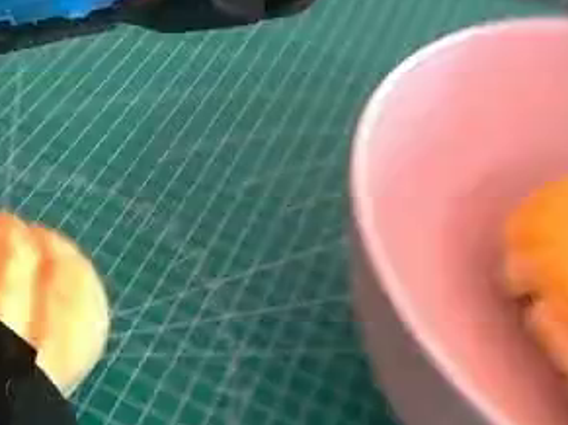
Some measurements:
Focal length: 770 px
[request] Measure the straight-line distance from the bread roll seen at (28, 295) to the spot at pixel (18, 279).
[reply] 0.2 inches.
[request] Depth to the bread roll seen at (28, 295), please.
[reply] 9.2 inches.
[request] What's the camera's distance to the spot at pixel (483, 14)?
[reply] 17.5 inches.
[request] Work out how far the spot at pixel (483, 14) is from the spot at pixel (332, 67).
[reply] 4.3 inches.
[request] Please report the distance between the lens and the spot at pixel (127, 115).
[reply] 13.4 inches.
[request] The spot at pixel (463, 12): less than 7.4 inches from camera? (yes/no)
[reply] No.
[request] Between the spot at pixel (332, 67) and the spot at pixel (287, 353), which is nearer the lens?
[reply] The spot at pixel (287, 353).
[request] how far is the spot at pixel (127, 115) from the spot at pixel (287, 353) in real life
[reply] 5.1 inches.
